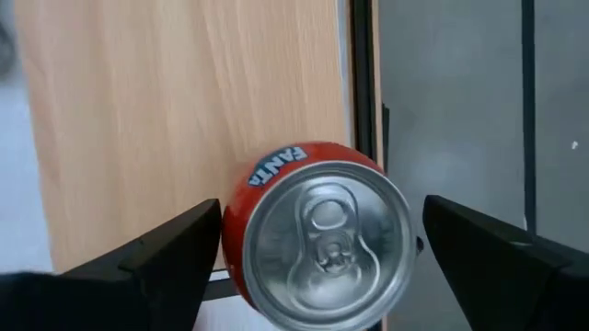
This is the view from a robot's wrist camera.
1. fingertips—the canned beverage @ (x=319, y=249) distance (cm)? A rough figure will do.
Around 2 centimetres, I'd say.
